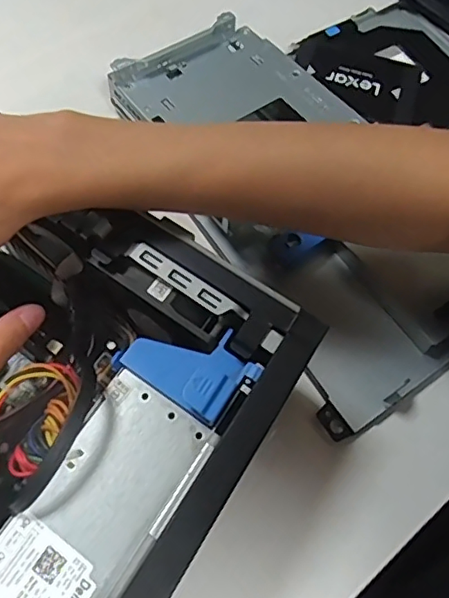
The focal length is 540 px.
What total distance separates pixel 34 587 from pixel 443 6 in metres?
0.522

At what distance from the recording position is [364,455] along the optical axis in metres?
0.337

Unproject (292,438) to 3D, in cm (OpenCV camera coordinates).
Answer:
(3.9, 8.1, 33.6)

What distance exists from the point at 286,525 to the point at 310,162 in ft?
0.679

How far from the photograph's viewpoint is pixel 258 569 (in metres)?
0.322

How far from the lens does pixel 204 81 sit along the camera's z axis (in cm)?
38.9

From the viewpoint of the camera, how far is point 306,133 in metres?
0.255

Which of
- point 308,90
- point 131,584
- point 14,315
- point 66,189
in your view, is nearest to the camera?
point 131,584

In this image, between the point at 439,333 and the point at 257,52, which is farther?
the point at 257,52

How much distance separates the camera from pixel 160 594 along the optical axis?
224mm

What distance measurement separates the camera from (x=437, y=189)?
0.813 feet

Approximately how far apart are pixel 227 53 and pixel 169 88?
6.0 centimetres

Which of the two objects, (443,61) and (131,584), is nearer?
(131,584)

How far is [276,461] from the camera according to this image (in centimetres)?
33.5

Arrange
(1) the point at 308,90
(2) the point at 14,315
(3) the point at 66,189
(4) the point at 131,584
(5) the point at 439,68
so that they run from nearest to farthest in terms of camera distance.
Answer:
(4) the point at 131,584, (3) the point at 66,189, (2) the point at 14,315, (1) the point at 308,90, (5) the point at 439,68

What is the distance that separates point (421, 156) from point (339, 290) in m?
0.137

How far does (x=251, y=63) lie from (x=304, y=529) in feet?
1.043

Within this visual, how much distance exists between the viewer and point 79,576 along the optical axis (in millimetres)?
229

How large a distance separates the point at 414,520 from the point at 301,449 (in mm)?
70

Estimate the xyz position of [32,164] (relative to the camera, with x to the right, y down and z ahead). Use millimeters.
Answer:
(-89, -62, 241)

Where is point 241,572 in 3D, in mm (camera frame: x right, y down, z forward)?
(9, 148, 320)

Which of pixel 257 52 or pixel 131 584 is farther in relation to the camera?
pixel 257 52

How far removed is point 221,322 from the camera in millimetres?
268
